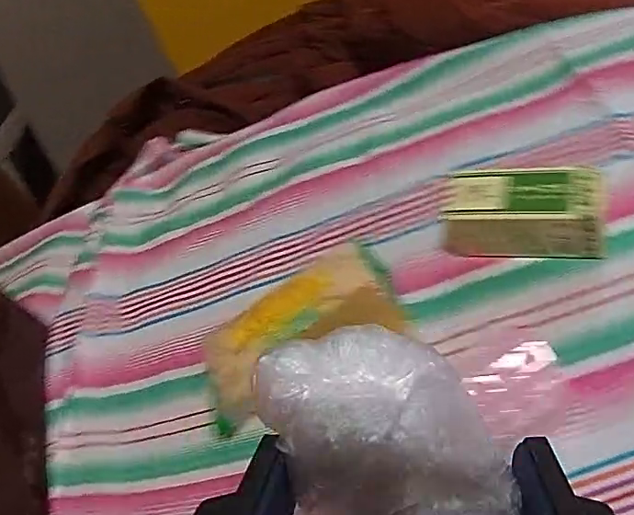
The direct distance between the surface at 491,230 and the surface at 629,119 works out to 11.6 cm.
The direct distance between the surface at 240,453 and the surface at 534,62 works out to 28.7 cm.
The direct distance between the surface at 540,22 and the surface at 16,455 works out to 43.5 cm.
